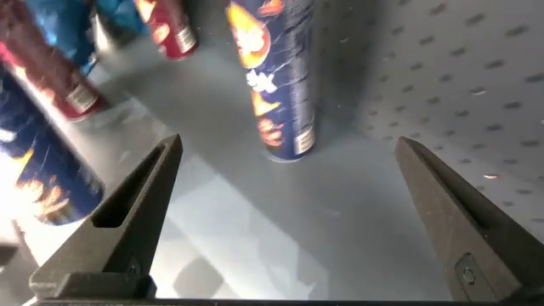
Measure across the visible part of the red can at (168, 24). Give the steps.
Physical size ≈ 6.1 cm
Edge pixels: (151, 32), (186, 16)
Size in the image = √((186 − 151)² + (32 − 16)²) = 38 px
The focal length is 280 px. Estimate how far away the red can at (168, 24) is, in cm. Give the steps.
Distance = focal length × physical size / size in the image = 280 × 6.1 / 38 = 44.9 cm
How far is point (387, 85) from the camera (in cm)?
27.1
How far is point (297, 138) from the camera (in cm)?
29.6
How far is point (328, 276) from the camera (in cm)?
26.2
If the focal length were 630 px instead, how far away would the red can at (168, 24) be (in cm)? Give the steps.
Distance = focal length × physical size / size in the image = 630 × 6.1 / 38 = 101.1 cm
